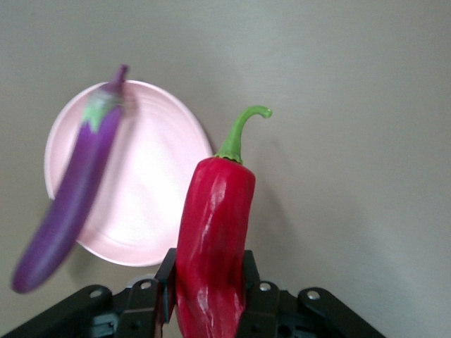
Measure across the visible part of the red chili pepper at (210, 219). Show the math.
Physical span ≈ 3.4 cm
Edge pixels: (182, 216), (246, 225)
Span in the image = √((246 − 182)² + (225 − 216)²) = 65 px
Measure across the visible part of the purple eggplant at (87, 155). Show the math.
Physical span ≈ 24.5 cm
Edge pixels: (31, 290), (126, 66)
Span in the image = √((126 − 31)² + (290 − 66)²) = 243 px
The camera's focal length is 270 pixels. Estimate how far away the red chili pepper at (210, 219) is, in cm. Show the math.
Depth = focal length × physical span ÷ span in the image = 270 × 3.4 ÷ 65 = 14.1 cm
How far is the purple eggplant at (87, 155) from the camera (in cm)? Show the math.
Depth = focal length × physical span ÷ span in the image = 270 × 24.5 ÷ 243 = 27.2 cm
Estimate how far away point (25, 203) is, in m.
0.35
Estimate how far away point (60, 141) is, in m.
0.30
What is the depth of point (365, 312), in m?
0.27
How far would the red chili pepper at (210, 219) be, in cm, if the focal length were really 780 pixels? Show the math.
Depth = focal length × physical span ÷ span in the image = 780 × 3.4 ÷ 65 = 40.8 cm
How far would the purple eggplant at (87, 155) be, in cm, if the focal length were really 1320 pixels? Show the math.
Depth = focal length × physical span ÷ span in the image = 1320 × 24.5 ÷ 243 = 133.1 cm
